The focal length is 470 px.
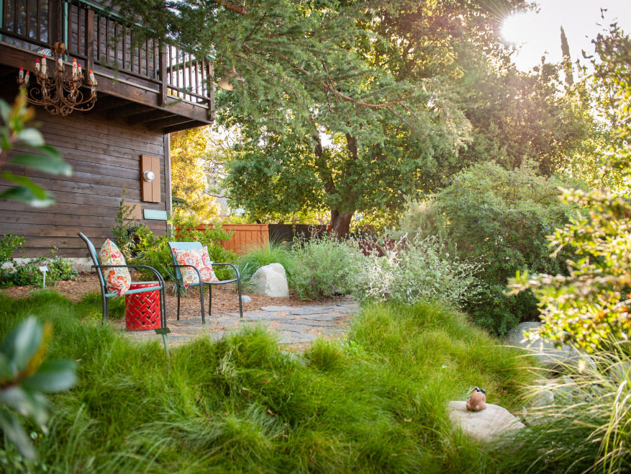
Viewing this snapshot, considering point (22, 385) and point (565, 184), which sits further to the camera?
point (565, 184)

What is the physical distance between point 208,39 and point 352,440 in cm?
323

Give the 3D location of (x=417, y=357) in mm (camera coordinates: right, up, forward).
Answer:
(847, -999, 3939)

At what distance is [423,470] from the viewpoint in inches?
97.9

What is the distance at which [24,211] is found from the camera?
311 inches

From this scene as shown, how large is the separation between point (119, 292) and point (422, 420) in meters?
2.86

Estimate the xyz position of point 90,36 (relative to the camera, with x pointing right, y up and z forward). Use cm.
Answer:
(-351, 312, 737)

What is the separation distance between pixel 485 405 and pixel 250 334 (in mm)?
1600

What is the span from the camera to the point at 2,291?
219 inches

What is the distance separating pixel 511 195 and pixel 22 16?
854 centimetres

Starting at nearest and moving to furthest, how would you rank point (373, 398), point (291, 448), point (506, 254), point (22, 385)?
point (22, 385) → point (291, 448) → point (373, 398) → point (506, 254)

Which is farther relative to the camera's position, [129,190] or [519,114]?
[519,114]

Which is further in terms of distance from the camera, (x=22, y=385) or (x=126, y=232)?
(x=126, y=232)

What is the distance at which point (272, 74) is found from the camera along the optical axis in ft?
14.6

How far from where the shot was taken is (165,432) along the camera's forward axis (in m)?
2.27

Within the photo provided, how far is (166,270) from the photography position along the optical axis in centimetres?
743

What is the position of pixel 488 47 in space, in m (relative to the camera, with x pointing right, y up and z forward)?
(4.89, 5.37, 13.46)

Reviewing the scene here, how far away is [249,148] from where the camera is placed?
13.7 m

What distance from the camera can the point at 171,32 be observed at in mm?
4142

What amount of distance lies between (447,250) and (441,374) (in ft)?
12.2

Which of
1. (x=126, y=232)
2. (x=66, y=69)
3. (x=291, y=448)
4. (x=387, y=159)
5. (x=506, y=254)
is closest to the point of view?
(x=291, y=448)

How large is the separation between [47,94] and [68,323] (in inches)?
179

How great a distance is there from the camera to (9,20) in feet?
24.6
